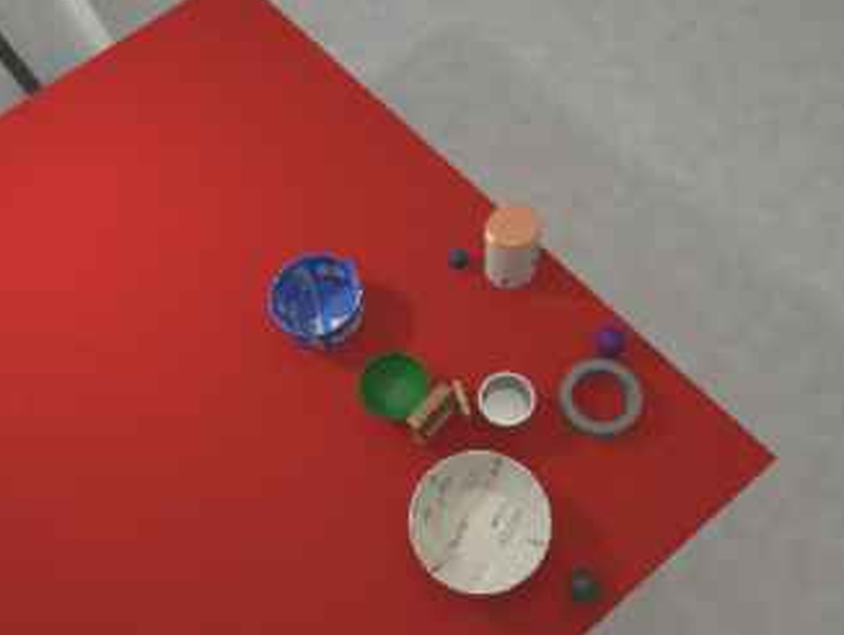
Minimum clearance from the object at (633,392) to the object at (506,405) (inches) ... 1.4
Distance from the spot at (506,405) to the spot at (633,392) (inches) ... 6.5
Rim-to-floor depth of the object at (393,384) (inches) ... 1.2
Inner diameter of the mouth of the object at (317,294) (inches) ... 5.0
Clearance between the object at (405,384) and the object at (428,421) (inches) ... 0.6
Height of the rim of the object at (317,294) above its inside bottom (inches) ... 2.4
